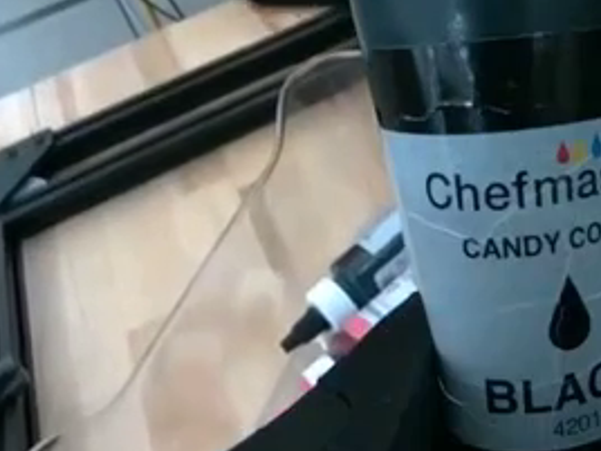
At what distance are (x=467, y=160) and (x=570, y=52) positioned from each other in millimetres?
15

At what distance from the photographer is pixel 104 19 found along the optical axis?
257.9 cm

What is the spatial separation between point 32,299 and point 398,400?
1.508 ft

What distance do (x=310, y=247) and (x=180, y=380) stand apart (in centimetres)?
10.2

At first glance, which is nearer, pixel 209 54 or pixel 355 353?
pixel 355 353

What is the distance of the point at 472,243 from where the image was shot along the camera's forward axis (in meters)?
0.07

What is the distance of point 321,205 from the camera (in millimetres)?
465

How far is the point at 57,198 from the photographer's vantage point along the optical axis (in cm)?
53.2

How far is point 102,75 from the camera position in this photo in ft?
2.06

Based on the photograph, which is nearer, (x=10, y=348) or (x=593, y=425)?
(x=593, y=425)

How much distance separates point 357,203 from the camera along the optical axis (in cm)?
45.5

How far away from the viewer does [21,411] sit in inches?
16.75

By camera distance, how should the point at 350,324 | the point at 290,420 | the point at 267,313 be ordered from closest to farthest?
the point at 290,420 < the point at 350,324 < the point at 267,313

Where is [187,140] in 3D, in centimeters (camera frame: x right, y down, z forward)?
(-7.5, -5.9, 53.0)

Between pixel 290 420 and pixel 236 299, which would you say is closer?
pixel 290 420

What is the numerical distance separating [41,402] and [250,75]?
25.8 centimetres

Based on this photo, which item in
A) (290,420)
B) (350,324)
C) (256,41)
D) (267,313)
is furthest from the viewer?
(256,41)

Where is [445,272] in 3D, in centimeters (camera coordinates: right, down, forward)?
(1.6, 0.5, 7.9)

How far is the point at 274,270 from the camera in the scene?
444 millimetres

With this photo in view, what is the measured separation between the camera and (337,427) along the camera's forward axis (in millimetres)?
67

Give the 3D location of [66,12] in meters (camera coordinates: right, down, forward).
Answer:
(-0.775, -0.729, 2.672)

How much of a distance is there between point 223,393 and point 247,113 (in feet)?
0.69

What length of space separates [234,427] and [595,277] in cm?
33.2
